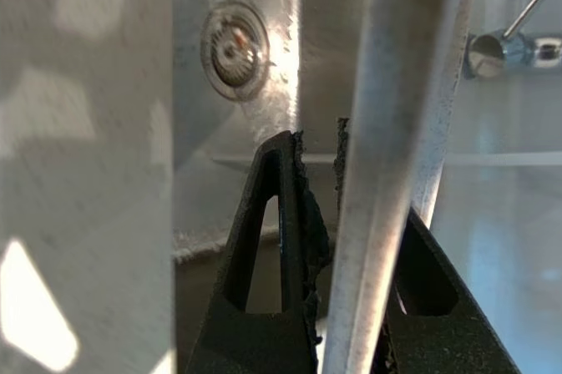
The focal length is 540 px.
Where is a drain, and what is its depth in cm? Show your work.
Location: (235, 47)
Endpoints: (234, 1), (234, 99)
Size in pixels = 99 - 1 = 98 px
Real size ≈ 11.5 cm
Depth = focal length × real size / size in pixels = 540 × 11.5 / 98 = 63.4 cm
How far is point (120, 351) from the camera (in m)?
0.28
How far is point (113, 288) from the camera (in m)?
0.28
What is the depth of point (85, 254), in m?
0.26
